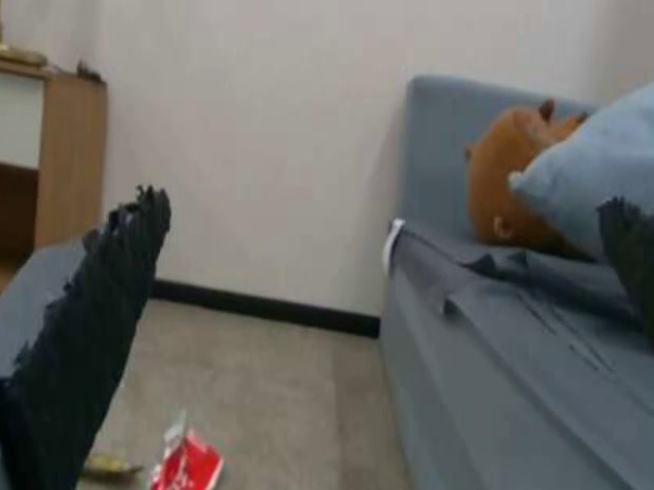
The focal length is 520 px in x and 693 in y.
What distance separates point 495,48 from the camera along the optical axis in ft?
4.727

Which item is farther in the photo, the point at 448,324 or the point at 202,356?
the point at 202,356

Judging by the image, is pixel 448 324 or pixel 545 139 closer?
pixel 448 324

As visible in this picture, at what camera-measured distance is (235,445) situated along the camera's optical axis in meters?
0.916

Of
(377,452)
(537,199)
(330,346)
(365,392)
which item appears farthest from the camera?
(330,346)

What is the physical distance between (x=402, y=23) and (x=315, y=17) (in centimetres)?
24.6

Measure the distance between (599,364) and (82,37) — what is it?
1.455 metres

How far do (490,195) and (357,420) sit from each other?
432 millimetres

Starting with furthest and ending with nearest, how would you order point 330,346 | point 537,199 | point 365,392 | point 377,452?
1. point 330,346
2. point 365,392
3. point 377,452
4. point 537,199

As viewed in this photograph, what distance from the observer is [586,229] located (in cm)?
55.9

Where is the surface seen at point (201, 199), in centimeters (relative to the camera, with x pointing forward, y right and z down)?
(148.1, -35.7, -9.8)

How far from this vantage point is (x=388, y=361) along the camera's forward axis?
112.9 centimetres

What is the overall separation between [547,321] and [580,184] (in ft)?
0.404

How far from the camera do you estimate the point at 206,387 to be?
3.559ft

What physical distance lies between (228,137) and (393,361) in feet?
2.349

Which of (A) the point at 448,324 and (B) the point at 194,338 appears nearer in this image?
(A) the point at 448,324

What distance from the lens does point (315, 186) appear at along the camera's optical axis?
1483 mm

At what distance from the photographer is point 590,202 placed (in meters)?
0.547

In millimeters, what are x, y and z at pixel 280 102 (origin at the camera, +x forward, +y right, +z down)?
(1460, -132, -305)

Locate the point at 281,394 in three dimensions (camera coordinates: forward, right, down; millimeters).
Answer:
(1113, -96, 237)

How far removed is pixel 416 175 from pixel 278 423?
0.609 m

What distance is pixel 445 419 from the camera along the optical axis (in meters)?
0.649

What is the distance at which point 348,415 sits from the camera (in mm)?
1078
